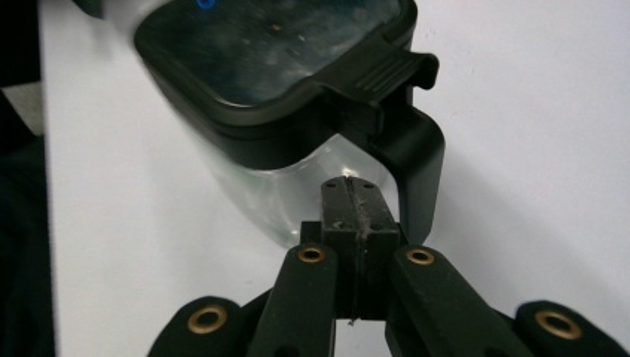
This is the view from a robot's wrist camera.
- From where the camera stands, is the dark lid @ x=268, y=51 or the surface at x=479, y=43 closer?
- The dark lid @ x=268, y=51
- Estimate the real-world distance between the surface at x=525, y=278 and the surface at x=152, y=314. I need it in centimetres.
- 15.9 centimetres
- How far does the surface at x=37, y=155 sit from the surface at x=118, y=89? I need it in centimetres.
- 15.1 centimetres
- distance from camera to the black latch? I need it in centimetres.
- 8.8 centimetres
